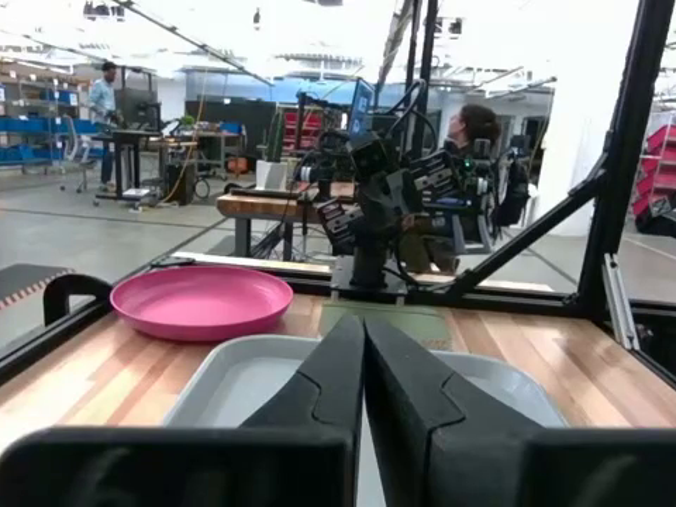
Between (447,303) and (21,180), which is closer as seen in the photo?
(447,303)

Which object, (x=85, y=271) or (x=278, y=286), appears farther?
(x=85, y=271)

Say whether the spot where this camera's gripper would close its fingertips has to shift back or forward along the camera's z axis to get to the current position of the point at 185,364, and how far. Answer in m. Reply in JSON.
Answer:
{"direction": "forward", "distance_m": 0.404}

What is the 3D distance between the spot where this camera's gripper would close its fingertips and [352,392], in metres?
0.043

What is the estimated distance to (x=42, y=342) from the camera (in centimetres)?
50.9

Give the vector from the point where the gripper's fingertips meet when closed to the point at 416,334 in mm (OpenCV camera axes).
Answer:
(101, 92, 525)

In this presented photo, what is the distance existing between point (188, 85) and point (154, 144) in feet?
2.716

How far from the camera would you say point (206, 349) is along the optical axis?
0.551 metres

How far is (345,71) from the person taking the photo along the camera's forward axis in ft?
17.237

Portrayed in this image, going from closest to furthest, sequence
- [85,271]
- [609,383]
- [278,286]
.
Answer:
[609,383] → [278,286] → [85,271]

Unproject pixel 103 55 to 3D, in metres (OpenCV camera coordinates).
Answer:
(-2.833, -2.390, 5.401)

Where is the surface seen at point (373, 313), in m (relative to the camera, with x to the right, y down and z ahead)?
(0.054, 0.092, 0.700)

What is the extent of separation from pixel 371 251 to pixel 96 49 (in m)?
6.014

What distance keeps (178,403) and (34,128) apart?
6129 millimetres

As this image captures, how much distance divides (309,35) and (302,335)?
5202 millimetres

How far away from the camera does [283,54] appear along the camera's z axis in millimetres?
5213

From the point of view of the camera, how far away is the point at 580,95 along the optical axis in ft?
14.711

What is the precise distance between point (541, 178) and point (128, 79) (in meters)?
4.852

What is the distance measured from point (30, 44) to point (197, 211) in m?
2.800

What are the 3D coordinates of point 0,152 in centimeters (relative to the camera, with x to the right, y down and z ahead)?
(-382.7, -114.3, 501.9)

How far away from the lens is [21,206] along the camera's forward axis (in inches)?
194.29

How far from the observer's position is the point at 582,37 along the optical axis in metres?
4.476

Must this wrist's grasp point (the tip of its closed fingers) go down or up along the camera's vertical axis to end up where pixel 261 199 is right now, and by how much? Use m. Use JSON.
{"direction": "up", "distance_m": 0.235}

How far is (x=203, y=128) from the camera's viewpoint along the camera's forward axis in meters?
5.384

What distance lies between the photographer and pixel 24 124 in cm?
513.4

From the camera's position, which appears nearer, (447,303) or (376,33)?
(447,303)

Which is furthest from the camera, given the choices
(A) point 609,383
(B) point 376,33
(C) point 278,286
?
(B) point 376,33
